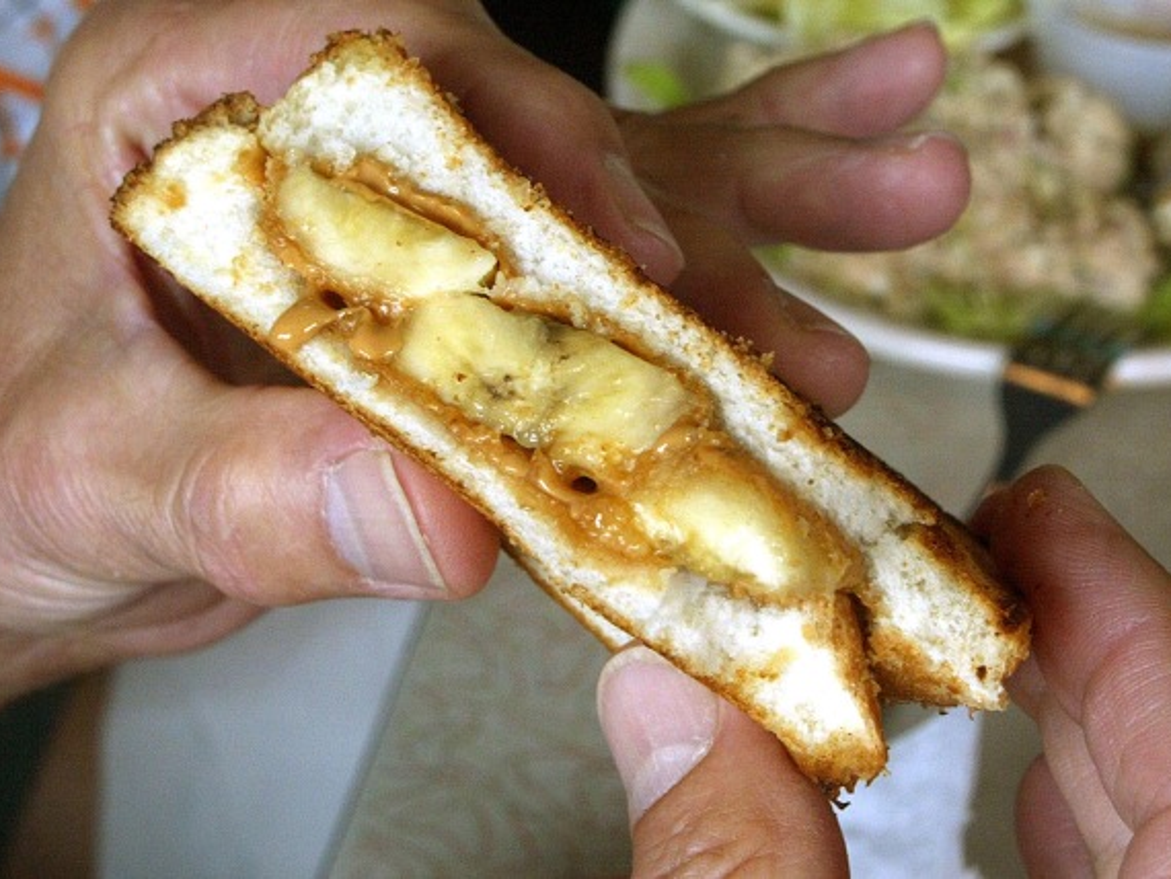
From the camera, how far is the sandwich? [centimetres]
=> 26.9
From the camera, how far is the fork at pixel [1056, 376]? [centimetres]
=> 43.6
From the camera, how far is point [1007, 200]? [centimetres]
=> 49.0
